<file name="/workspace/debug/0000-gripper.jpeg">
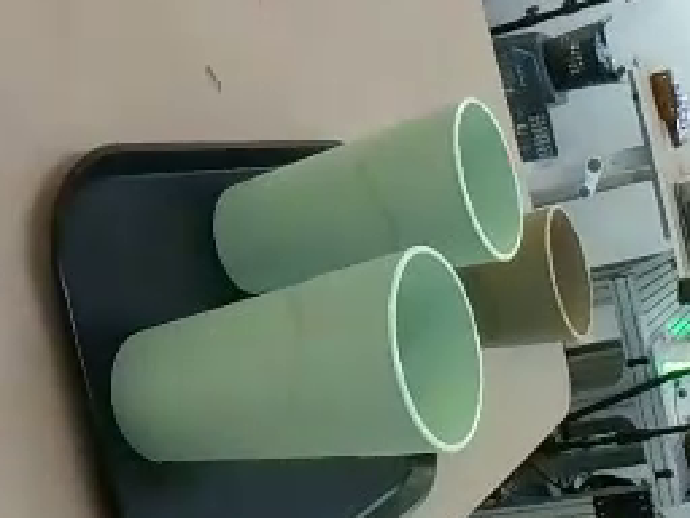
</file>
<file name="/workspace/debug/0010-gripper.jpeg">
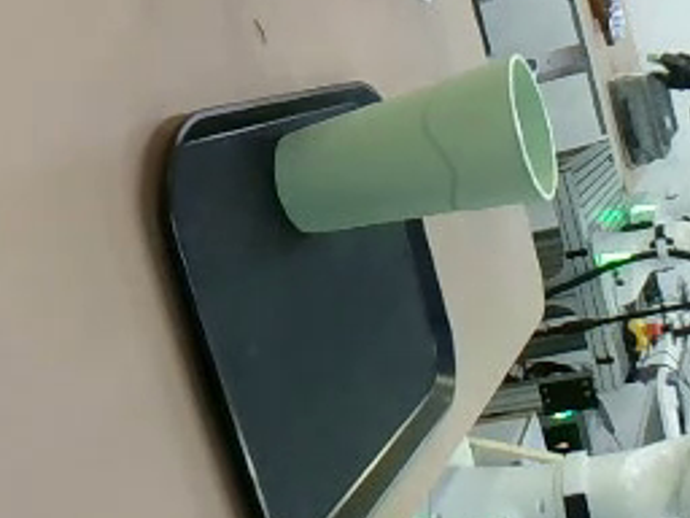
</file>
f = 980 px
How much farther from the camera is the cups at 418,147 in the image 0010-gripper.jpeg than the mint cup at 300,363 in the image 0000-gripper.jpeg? 15.9 centimeters
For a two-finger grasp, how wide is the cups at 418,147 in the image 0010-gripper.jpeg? approximately 7.2 centimeters
